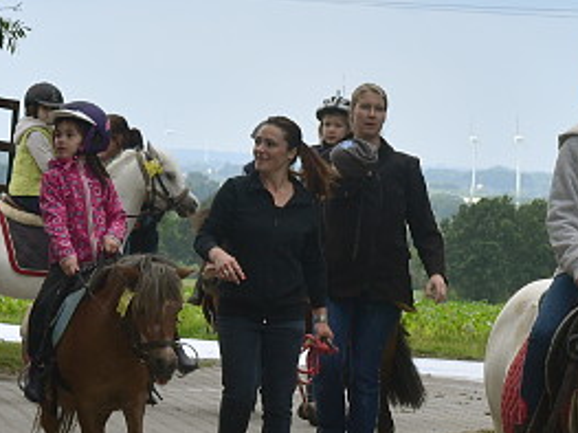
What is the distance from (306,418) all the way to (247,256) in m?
5.79

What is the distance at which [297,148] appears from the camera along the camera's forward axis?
13.6 metres

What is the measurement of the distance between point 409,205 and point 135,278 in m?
2.55

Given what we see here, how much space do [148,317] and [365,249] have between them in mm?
2268

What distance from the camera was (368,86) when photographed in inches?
588

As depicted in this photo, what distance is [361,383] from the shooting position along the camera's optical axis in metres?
14.6

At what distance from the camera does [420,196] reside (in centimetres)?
1505

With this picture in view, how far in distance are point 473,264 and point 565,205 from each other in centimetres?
5915

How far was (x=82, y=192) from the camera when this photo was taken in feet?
45.5

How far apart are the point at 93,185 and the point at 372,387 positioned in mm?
2174

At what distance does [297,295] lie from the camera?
44.4 ft

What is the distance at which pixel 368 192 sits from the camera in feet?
49.3

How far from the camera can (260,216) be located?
532 inches

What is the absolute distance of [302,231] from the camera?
13.5m

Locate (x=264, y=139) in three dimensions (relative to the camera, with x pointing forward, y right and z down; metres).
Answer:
(13.40, -0.14, -0.44)

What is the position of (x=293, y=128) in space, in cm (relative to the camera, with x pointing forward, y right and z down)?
(1351, 3, -50)

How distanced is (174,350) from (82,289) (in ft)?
2.54

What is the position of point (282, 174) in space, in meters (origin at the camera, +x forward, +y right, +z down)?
(13.59, -0.04, -0.24)
